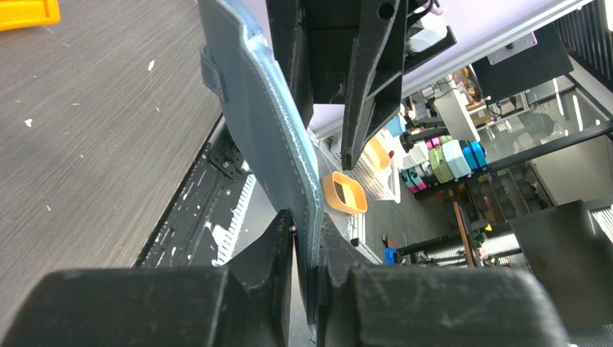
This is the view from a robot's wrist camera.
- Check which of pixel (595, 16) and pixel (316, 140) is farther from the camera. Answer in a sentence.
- Between pixel (595, 16) and pixel (316, 140), the greater distance from the camera belongs to pixel (595, 16).
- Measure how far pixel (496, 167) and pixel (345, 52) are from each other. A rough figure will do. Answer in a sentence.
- A straight line from pixel (496, 167) to pixel (345, 52) would be 5712 mm long.
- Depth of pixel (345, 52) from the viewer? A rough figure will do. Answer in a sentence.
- The picture puts pixel (345, 52) at a depth of 197 mm.
